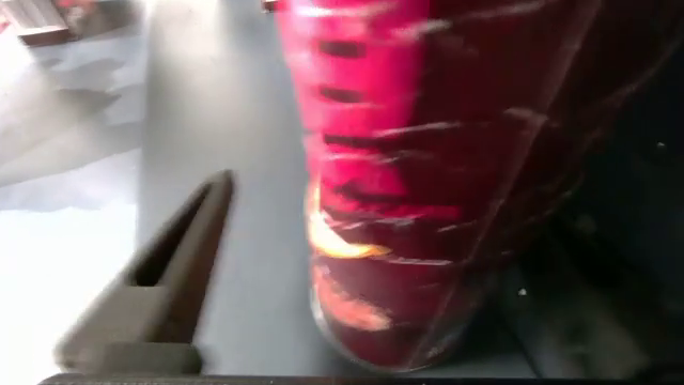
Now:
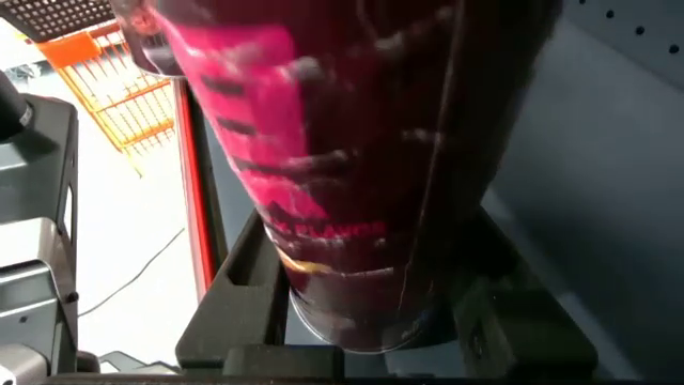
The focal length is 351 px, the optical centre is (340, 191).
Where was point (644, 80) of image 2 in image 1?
hidden
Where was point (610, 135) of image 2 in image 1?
hidden
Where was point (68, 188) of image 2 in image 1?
out of view
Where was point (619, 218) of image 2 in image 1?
out of view
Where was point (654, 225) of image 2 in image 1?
out of view
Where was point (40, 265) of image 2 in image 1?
out of view
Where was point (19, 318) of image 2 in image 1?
out of view
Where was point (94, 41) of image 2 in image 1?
out of view
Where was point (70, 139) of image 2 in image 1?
out of view
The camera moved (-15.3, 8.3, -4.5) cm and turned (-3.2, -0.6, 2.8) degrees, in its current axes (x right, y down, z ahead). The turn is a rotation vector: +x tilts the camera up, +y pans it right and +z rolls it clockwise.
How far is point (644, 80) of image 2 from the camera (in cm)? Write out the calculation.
Same point in image 1: hidden, so can't triangulate
Depth ≈ 23.2 cm
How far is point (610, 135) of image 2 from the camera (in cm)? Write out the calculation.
Same point in image 1: hidden, so can't triangulate
Depth ≈ 21.4 cm
